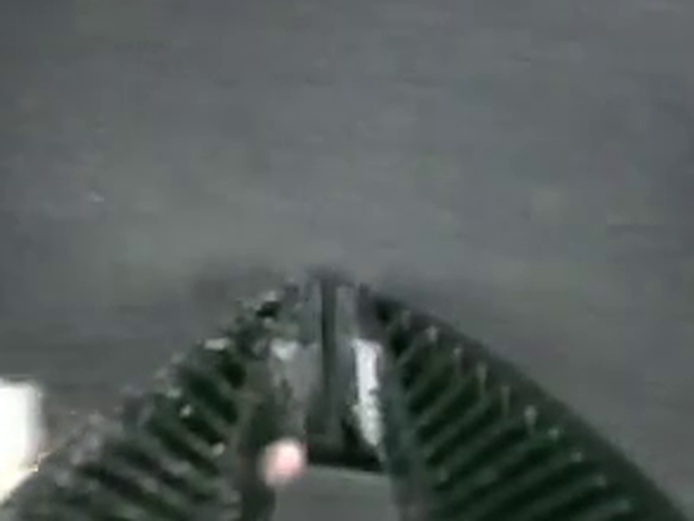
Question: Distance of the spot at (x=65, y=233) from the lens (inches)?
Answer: 5.3in from the camera.

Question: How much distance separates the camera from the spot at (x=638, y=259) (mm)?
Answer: 133mm.

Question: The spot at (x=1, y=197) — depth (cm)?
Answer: The depth is 13.2cm.

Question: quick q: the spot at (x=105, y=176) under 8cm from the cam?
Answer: No

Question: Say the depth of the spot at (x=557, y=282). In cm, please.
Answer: Around 13.5cm.

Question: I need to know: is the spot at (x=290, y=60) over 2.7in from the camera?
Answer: Yes

